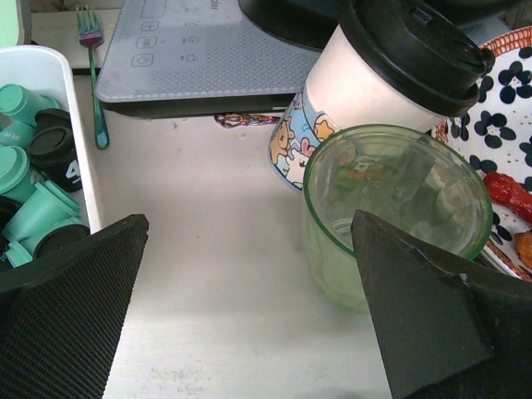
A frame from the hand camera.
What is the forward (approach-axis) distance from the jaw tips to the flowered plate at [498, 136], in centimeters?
10.0
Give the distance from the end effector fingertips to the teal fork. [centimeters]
36.1
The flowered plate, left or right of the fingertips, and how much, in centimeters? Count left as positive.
-17.7
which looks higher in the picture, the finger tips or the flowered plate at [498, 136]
the flowered plate at [498, 136]
